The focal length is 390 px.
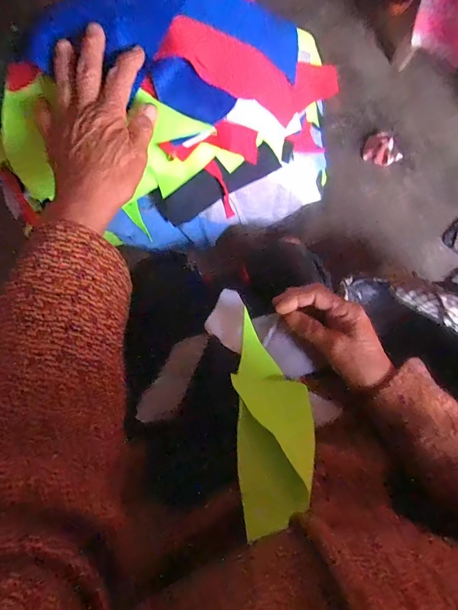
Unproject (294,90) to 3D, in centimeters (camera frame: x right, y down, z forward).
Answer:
(7.1, -23.3, 42.1)

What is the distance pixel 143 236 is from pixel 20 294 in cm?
22.5

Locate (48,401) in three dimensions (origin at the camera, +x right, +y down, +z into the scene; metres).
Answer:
(-0.113, 0.060, 0.243)

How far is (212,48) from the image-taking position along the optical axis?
0.35 metres

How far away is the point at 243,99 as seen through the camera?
0.38 m

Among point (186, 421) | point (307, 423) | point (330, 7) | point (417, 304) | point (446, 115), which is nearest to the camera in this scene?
point (307, 423)

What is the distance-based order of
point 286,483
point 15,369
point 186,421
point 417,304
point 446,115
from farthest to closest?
point 446,115 > point 417,304 > point 186,421 > point 286,483 > point 15,369

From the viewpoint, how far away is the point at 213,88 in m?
0.36

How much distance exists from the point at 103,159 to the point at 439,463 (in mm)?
378

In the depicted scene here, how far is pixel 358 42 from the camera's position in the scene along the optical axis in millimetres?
1055

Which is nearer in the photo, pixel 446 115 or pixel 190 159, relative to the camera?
pixel 190 159

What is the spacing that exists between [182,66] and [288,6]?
107.9cm

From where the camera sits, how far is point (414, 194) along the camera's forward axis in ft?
3.07

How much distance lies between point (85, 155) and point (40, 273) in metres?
0.10

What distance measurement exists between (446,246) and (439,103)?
35.8 cm

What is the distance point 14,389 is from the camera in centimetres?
23.8

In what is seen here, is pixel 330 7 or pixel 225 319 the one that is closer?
pixel 225 319

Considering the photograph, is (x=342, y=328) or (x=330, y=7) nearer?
(x=342, y=328)

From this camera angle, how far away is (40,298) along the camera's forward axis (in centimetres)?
25.9

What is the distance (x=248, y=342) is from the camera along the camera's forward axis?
0.39 meters

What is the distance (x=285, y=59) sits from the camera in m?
0.43

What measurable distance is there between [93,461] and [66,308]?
0.10 m

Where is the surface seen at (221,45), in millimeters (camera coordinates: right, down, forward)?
(-7, -238, 355)
